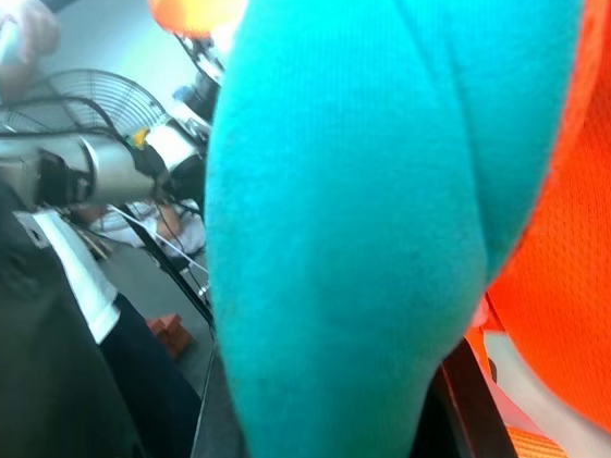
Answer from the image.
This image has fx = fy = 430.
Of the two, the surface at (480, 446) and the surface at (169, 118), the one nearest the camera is the surface at (480, 446).
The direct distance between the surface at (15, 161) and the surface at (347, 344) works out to 36 centimetres.
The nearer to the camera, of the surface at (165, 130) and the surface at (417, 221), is the surface at (417, 221).
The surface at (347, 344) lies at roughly 5 centimetres from the camera.
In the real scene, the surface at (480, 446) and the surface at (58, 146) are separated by 39 centimetres, point to point.
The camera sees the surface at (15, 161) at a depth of 32 centimetres.
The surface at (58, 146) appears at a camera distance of 35 centimetres.
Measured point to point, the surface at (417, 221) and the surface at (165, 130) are 42 centimetres apart.
